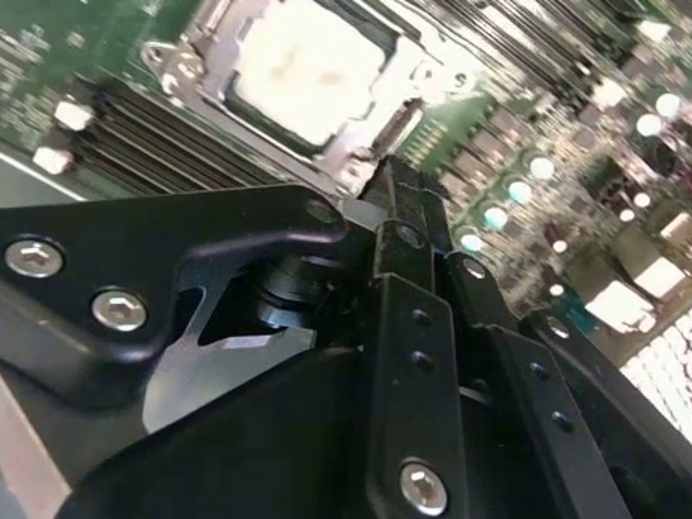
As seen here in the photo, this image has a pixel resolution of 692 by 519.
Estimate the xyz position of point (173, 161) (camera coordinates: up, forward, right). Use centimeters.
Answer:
(3.8, 23.0, -6.6)

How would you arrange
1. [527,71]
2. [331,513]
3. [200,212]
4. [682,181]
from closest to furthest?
[331,513] < [200,212] < [527,71] < [682,181]

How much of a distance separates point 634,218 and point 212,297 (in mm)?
204

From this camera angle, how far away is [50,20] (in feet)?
0.67

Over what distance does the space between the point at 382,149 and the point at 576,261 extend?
98 mm

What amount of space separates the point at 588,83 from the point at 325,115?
0.304 feet

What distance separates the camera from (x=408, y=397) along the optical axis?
0.246 ft

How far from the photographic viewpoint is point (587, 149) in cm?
22.6

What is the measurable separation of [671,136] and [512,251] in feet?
0.25

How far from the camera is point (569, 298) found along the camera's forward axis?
0.862ft

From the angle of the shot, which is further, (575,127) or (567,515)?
(575,127)

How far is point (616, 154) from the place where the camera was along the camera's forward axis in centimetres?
22.7

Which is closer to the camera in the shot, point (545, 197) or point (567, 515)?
point (567, 515)

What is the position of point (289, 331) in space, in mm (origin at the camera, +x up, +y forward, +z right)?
(-13, 113, -10)

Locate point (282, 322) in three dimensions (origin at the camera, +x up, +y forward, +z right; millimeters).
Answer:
(-11, 110, -12)

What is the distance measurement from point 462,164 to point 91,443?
18.2 cm

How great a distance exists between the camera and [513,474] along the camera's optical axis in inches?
3.13

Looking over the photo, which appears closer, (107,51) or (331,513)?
(331,513)

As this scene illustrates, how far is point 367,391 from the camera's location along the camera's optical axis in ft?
0.25

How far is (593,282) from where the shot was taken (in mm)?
236

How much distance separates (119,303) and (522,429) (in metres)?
0.06

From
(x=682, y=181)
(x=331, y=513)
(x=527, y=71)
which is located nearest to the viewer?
(x=331, y=513)

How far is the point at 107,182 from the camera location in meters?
0.24
